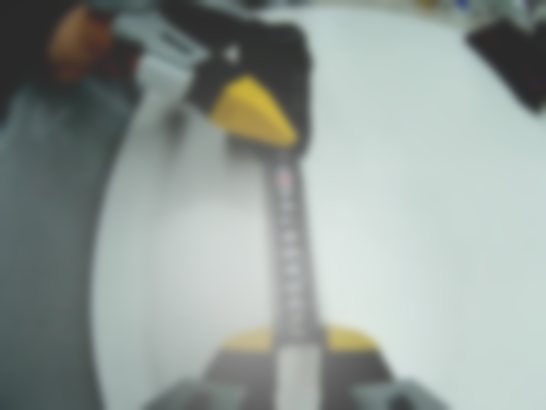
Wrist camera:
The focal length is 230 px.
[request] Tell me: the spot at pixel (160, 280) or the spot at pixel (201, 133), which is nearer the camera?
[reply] the spot at pixel (160, 280)
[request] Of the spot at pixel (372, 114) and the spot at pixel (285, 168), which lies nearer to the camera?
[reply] the spot at pixel (285, 168)
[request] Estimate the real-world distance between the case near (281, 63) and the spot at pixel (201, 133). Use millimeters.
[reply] 101 mm
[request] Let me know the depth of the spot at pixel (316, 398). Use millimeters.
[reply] 104 mm
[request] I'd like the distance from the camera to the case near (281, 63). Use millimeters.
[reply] 138 mm
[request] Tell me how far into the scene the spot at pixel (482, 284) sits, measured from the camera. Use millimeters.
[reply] 113 mm
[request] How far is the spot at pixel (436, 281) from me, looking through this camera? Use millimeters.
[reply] 122 mm
